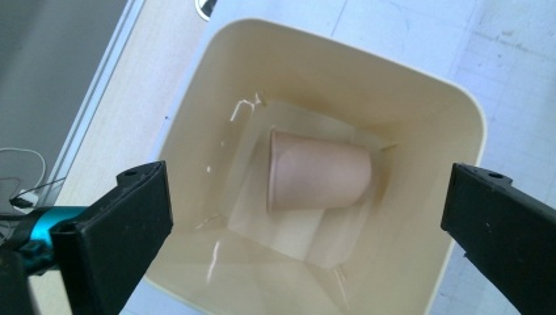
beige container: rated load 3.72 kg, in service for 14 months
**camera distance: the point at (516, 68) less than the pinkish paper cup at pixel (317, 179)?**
no

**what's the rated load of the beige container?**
The beige container is rated for 3.72 kg.

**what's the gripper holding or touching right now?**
nothing, jaws are open

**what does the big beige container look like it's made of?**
It looks like smooth, slightly shiny plastic.

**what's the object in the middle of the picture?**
It's a pinkish-tan cup lying on its side.

